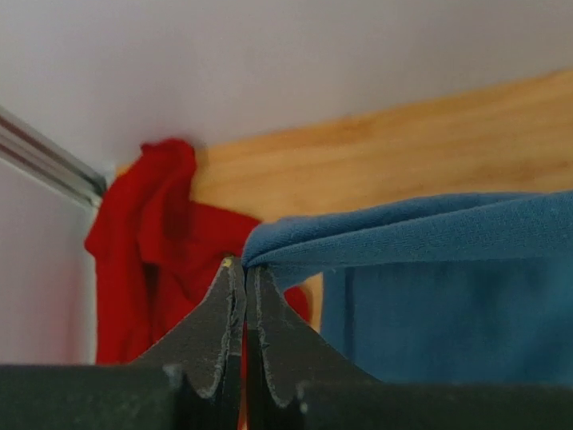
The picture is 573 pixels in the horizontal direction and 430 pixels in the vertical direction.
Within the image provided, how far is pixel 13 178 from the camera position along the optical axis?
498 mm

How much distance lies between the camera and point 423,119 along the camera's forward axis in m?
0.524

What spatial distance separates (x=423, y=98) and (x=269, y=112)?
6.12 inches

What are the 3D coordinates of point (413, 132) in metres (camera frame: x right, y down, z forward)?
(0.124, -0.082, 0.522)

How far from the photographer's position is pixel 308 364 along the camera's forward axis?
0.078 meters

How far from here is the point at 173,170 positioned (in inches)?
19.96

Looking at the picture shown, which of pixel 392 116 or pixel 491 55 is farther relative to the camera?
pixel 392 116

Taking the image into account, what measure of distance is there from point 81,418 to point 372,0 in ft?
1.334

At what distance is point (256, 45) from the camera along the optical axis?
0.421m

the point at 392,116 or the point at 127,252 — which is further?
the point at 392,116

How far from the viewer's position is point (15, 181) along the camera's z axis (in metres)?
0.500

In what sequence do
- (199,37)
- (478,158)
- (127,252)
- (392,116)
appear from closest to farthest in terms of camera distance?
(199,37), (127,252), (478,158), (392,116)

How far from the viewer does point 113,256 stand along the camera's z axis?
0.474 meters

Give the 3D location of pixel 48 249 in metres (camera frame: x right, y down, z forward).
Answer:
(-0.254, 0.037, 0.534)

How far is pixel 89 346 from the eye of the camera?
0.540m

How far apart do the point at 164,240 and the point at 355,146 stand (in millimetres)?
213

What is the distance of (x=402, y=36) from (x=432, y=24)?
0.98 inches

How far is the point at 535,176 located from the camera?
483 mm

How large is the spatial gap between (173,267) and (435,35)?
0.307 metres

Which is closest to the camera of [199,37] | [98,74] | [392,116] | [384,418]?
[384,418]

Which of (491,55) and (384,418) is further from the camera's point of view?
(491,55)

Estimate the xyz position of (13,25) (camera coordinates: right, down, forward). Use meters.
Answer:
(-0.201, -0.139, 0.363)

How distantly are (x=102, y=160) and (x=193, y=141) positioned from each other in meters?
0.112
